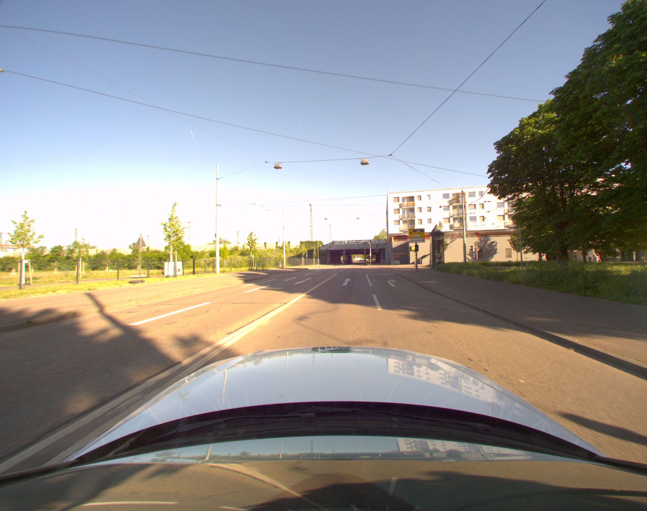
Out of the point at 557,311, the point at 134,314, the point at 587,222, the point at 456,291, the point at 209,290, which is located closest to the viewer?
the point at 557,311

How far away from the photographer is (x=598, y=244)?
1538 centimetres

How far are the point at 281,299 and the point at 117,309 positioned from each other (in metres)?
5.53

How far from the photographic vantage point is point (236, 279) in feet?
60.7

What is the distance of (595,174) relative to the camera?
13.8 m

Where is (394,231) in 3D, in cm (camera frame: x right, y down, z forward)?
(1610, -531, 5876)

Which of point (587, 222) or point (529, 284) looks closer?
point (529, 284)

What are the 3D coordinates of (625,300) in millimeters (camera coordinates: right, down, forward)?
(8719, 1341, 7085)

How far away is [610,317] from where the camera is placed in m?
5.43

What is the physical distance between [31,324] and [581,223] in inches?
1031

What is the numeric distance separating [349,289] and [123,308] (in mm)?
8882

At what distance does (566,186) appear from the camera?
54.3ft

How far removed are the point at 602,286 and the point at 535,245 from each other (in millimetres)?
13336

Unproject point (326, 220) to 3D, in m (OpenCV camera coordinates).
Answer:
(-0.33, -5.62, 41.71)

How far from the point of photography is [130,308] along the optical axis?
8393mm

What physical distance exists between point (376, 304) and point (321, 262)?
68127mm

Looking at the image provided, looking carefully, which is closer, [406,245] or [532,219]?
[532,219]

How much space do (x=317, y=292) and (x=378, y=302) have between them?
344 cm

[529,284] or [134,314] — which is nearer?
[134,314]

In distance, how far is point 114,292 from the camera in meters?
11.2

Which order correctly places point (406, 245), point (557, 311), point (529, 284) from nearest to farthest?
point (557, 311) < point (529, 284) < point (406, 245)

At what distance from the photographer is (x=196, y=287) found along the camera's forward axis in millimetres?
13810

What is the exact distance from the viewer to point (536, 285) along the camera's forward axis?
10694mm
